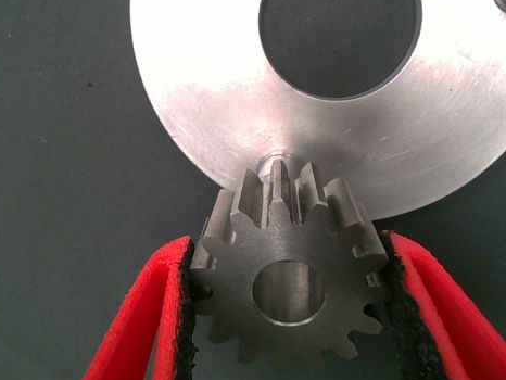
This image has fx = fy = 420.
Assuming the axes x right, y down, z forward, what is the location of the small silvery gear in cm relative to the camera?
0.8, 2.1, 8.3
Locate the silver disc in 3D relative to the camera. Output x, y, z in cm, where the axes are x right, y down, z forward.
5.3, -0.4, 13.7
